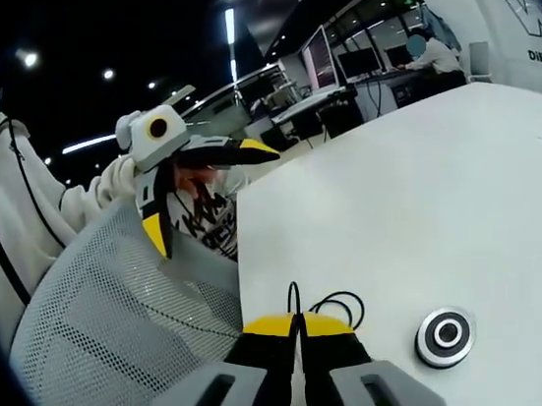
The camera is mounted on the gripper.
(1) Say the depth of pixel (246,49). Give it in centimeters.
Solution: Approximately 358.4 centimeters.
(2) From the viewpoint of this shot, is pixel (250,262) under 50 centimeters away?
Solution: Yes.
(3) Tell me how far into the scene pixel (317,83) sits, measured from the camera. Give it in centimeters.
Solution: Approximately 74.0 centimeters.
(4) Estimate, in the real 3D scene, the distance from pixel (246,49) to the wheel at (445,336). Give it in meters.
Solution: Approximately 4.936 meters.
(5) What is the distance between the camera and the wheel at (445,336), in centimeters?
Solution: Approximately 7.0 centimeters.
